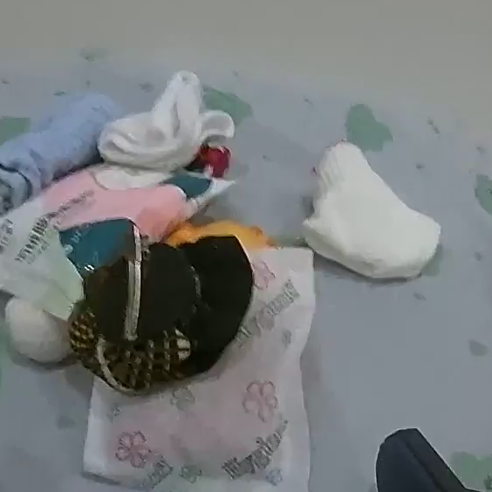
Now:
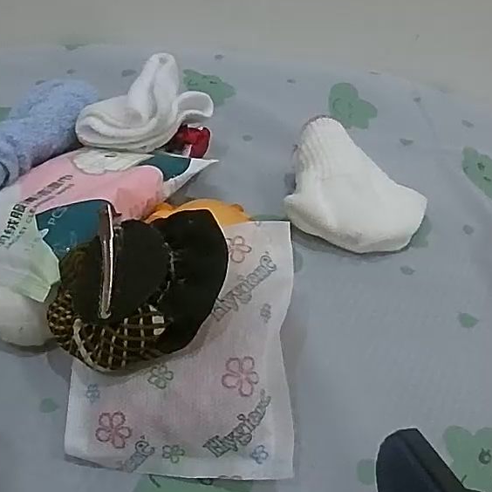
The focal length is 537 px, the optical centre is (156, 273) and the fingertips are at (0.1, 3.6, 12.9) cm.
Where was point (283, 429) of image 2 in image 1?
[298, 453]
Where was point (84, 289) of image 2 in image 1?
[108, 309]
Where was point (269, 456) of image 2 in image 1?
[284, 479]
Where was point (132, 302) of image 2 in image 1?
[158, 325]
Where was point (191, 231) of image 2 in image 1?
[218, 257]
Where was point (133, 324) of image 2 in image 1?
[159, 347]
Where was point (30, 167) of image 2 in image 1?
[52, 181]
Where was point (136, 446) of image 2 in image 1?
[155, 465]
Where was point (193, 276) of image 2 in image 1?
[218, 301]
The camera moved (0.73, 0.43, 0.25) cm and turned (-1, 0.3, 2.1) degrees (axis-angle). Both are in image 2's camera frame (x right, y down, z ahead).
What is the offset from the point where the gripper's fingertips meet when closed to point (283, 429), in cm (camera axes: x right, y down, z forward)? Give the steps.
Match in image 1: (298, 453)
Lens distortion: too large to triangulate
Estimated depth ≈ 16.5 cm
Right of the camera ≈ 4.1 cm
Down from the camera ≈ 5.0 cm
From the fingertips = (right, down, depth) - fingertips = (4.1, 5.0, 16.5) - (0.1, 3.6, 12.9) = (4.0, 1.4, 3.6) cm
Would the fingertips close on that exact spot? no
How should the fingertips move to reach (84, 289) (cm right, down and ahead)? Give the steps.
Match in image 1: (108, 309)
Lens distortion: small
Without the rotation = (108, 309) rotated by (1, -0.3, -2.1) degrees = (106, 301)
Disparity in x = 106 - 84 = 22 px
Pixels from centre = 106 - 156 = -50 px
Depth = (focal length × move right - pixels from centre × move ahead) / disparity = (537 × 0.73 - (-50) × 0.25) / 22 = (392.01 - (-12.5)) / 22 = 404.51 / 22 = 18.4 cm
Right of the camera = (x - centre x) × depth / focal length = (84 - 156) × 18.4 / 537 = -2.5 cm
Down from the camera = (y - centre y) × depth / focal length = (289 - 273) × 18.4 / 537 = 0.5 cm
From the fingertips = (right, down, depth) - fingertips = (-2.5, 0.5, 18.4) - (0.1, 3.6, 12.9) = (-2.6, -3.1, 5.5) cm
Would the fingertips close on that exact spot? no
